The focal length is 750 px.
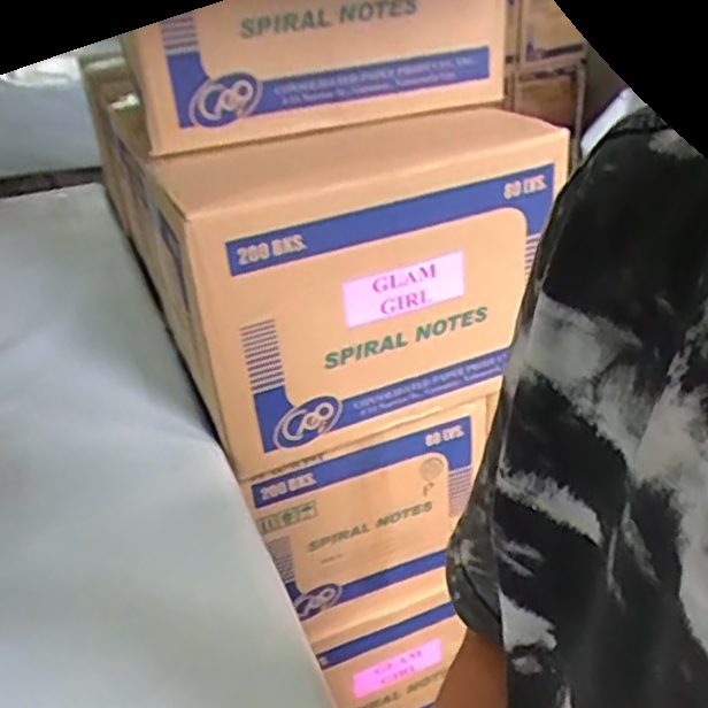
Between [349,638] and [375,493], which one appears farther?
[349,638]

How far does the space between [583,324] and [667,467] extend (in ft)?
0.179

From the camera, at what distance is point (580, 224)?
23.5 centimetres

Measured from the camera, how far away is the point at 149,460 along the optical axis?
31.30 inches

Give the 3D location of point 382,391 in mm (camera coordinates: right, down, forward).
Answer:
(31, 41, 817)

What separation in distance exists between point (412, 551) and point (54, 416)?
1.558 ft

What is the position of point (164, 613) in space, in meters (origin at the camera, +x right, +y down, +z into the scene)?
(-0.156, 0.214, 0.622)

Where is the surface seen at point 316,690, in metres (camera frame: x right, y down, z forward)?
(-0.026, 0.233, 0.522)

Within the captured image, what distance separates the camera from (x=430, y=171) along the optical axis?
746mm

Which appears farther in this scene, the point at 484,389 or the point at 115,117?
the point at 115,117

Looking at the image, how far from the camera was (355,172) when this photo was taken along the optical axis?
2.416 ft

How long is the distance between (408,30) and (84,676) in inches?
27.21

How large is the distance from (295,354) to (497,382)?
0.264 m

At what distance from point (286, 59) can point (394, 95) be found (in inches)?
4.77

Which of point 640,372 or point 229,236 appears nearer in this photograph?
point 640,372

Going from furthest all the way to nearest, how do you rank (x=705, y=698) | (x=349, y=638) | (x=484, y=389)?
1. (x=349, y=638)
2. (x=484, y=389)
3. (x=705, y=698)

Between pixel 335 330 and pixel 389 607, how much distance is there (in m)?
0.449

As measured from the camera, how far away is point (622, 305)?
0.747 feet

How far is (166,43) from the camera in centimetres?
74.1

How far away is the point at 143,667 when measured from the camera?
1.878ft

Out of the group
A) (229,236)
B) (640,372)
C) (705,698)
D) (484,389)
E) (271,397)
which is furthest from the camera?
(484,389)

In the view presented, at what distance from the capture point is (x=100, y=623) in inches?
24.46

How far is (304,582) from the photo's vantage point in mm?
934
